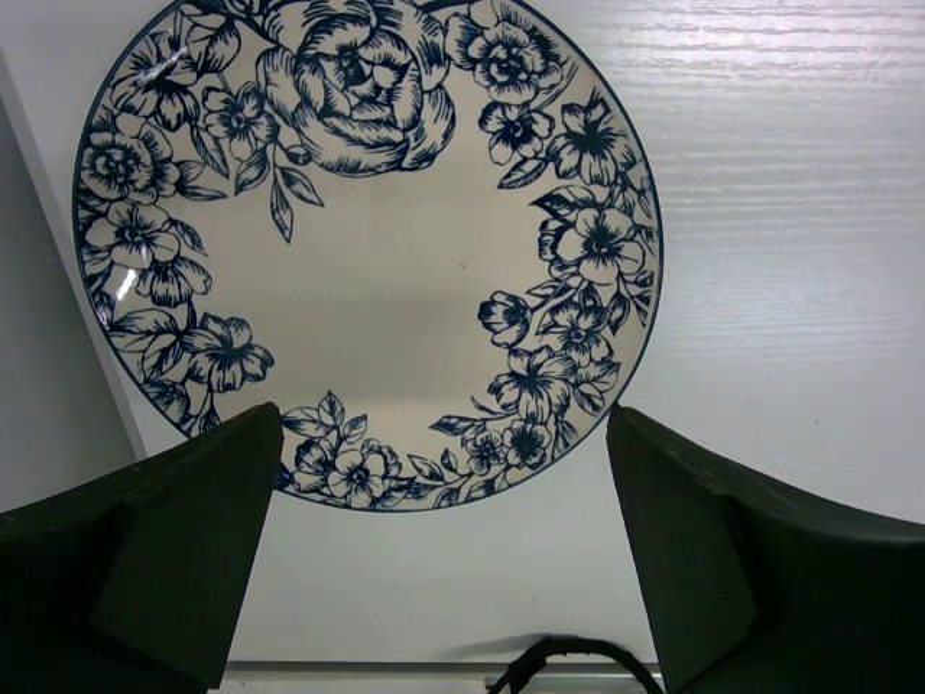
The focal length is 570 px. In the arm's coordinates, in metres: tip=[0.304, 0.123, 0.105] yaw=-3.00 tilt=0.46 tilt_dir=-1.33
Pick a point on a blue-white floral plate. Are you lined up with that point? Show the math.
Blue-white floral plate: at (367, 216)
Where the gripper would land: (461, 304)
Error right in the picture ≈ -0.035 m
Error up in the picture ≈ 0.036 m
Picture right, in the arm's axes = (cos(yaw), sin(yaw)) = (cos(-3.00), sin(-3.00)) = (-0.990, -0.141)
Picture up, in the arm's axes = (-sin(yaw), cos(yaw)) = (0.141, -0.990)
Move = error right × picture right + error up × picture up = -0.035 × (-0.990, -0.141) + 0.036 × (0.141, -0.990) = (0.040, -0.031) m
Goal = tip + move = (0.304, 0.123) + (0.040, -0.031) = (0.344, 0.092) m
Distance to move = √(0.040² + (-0.031)²) = 0.051 m
Lined up (within 0.02 m)? 0.051 ≥ 0.02, so no
